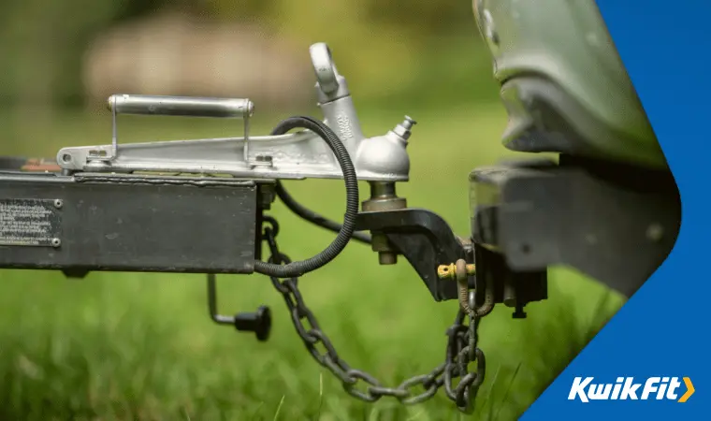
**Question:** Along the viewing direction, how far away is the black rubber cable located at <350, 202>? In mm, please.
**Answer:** 1563 millimetres

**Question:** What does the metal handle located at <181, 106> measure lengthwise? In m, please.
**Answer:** 0.164 metres

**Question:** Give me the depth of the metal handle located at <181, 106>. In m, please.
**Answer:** 1.587 metres

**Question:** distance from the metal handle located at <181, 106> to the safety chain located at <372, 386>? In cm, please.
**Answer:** 42.2 centimetres

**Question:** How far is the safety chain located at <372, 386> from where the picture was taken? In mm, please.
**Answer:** 1727 millimetres

